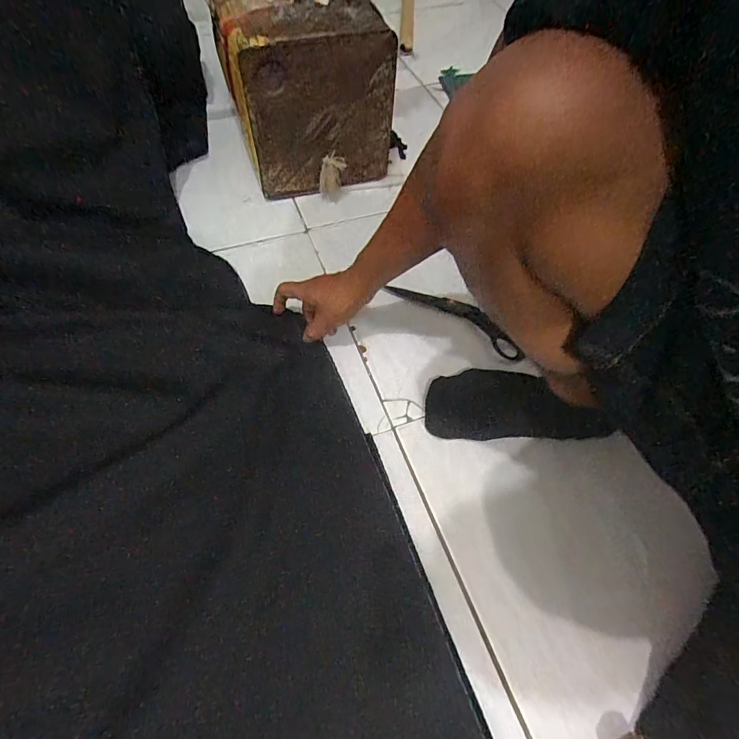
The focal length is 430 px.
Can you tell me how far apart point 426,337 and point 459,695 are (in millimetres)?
428

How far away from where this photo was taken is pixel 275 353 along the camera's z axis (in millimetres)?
606

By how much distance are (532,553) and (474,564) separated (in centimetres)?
6.7

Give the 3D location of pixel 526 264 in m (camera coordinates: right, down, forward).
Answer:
(0.098, -0.065, 0.275)

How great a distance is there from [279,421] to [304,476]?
8.1 centimetres

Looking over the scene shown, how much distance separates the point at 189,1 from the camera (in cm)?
125.6

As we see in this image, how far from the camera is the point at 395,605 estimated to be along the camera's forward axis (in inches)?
17.83

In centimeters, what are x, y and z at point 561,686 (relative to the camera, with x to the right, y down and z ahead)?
(18.7, 31.1, 41.0)

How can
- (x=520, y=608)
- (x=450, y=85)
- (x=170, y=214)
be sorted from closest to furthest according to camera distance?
(x=520, y=608)
(x=170, y=214)
(x=450, y=85)

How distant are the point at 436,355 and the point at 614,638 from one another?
14.97 inches

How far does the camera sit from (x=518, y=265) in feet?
0.913

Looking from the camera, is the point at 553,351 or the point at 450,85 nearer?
the point at 553,351

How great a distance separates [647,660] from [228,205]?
0.867m

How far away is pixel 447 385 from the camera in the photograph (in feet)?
1.925

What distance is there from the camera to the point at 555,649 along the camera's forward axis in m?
0.428

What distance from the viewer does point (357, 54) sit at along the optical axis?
0.655 metres

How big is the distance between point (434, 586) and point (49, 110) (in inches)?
34.17

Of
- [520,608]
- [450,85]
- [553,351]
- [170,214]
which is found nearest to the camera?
[553,351]

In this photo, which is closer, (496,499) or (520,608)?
(520,608)

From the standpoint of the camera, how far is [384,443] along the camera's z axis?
0.546 m

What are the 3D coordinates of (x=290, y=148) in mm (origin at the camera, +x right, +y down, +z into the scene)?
(-130, -358, 728)

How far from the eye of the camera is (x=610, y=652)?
0.431 metres

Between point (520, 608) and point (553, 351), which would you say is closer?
point (553, 351)
